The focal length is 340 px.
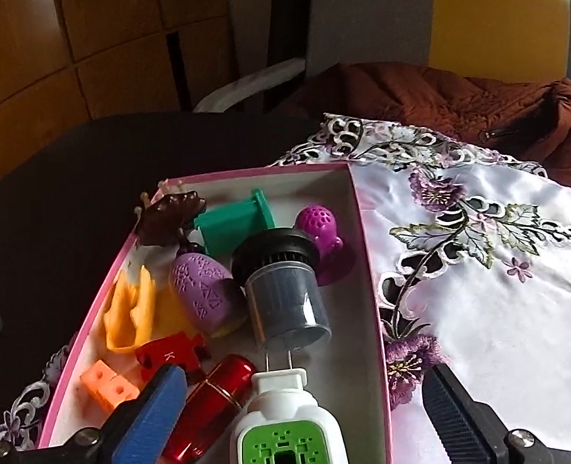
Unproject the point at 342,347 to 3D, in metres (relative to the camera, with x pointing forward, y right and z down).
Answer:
(0.197, 0.034, 0.070)

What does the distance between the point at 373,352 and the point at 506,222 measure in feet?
0.69

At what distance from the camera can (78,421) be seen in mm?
162

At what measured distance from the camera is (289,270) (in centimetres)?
19.1

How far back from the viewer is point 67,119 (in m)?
0.83

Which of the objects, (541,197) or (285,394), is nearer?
(285,394)

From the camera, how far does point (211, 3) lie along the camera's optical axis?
45.78 inches

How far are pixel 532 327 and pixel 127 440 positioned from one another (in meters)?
0.25

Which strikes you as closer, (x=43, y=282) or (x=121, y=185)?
(x=43, y=282)

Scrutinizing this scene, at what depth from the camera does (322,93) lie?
0.79 meters

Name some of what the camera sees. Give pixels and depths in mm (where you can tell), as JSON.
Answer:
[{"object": "pink box", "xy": [368, 307]}, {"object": "orange cubes", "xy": [109, 383], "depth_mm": 168}, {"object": "dark table", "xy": [44, 193], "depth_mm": 459}, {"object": "white embroidered cloth", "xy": [556, 316], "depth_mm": 195}, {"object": "grey cup", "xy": [286, 296], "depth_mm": 182}]

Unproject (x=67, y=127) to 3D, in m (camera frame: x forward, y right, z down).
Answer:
(0.837, -0.647, -0.330)

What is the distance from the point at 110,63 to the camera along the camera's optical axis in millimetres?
895

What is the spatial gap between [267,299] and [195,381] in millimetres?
68

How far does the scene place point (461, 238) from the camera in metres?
0.27

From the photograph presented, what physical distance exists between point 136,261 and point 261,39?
1342 mm

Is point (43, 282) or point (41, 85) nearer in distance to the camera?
point (43, 282)

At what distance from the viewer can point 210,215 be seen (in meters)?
0.27
